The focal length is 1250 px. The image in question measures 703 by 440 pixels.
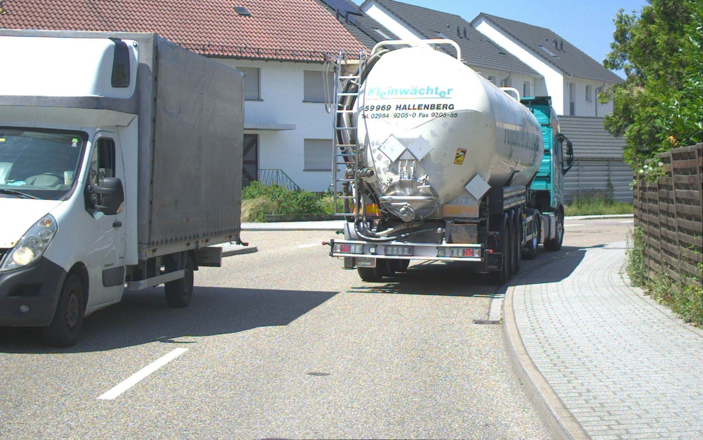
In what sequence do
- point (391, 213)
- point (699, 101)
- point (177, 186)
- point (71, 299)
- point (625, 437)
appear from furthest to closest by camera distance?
point (391, 213)
point (699, 101)
point (177, 186)
point (71, 299)
point (625, 437)

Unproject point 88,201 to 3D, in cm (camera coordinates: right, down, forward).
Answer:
(-255, -13, 1228)

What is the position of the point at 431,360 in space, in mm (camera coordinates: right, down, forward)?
(768, 1348, 11765)

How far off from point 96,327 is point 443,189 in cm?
753

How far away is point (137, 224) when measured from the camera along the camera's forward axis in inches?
532

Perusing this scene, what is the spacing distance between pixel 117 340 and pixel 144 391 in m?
3.11

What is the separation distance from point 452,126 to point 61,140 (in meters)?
7.17

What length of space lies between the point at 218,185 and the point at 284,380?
6326 mm

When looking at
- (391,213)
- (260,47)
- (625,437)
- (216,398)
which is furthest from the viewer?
(260,47)

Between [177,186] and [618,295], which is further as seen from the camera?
[618,295]

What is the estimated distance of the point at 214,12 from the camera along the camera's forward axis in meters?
50.1

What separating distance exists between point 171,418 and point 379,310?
820cm

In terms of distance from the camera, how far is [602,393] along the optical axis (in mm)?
9115

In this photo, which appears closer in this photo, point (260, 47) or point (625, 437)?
point (625, 437)

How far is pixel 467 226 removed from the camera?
62.3ft

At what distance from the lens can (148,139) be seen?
44.8 feet

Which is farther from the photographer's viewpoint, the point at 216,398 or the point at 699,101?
the point at 699,101

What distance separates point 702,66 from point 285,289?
7.00m

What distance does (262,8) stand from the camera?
172ft

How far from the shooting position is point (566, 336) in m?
12.9

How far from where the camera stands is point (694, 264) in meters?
13.4

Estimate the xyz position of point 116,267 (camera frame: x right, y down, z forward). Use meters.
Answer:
(-2.37, 0.53, 12.80)

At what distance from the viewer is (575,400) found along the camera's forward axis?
881 cm
